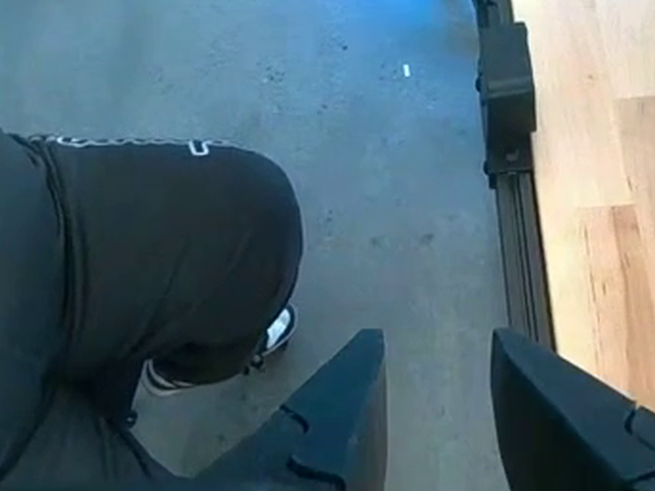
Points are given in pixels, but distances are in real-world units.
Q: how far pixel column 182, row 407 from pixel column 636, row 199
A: 107.1 cm.
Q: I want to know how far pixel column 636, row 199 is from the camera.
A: 32.1 cm.
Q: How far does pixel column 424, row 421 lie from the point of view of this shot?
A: 111.4 cm.
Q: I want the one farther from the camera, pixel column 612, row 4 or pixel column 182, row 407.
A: Pixel column 182, row 407.
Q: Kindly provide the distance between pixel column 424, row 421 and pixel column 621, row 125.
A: 86.7 cm.
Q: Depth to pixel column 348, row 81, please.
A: 142.7 cm.
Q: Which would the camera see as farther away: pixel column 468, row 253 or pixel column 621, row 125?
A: Pixel column 468, row 253.
